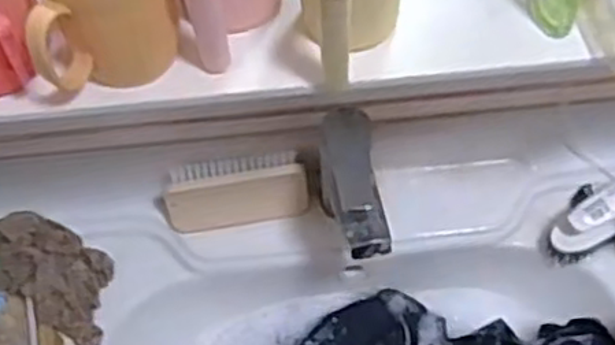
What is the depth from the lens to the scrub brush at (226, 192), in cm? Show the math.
Opposite edges: (162, 204), (308, 180)
True size across the line of sight ≈ 14.9 cm
Size in pixels = √((308 − 162)² + (204 − 180)²) = 148 px
Focal length ≈ 830 px
Distance from the camera = focal length × true size / size in pixels = 830 × 14.9 / 148 = 83.6 cm
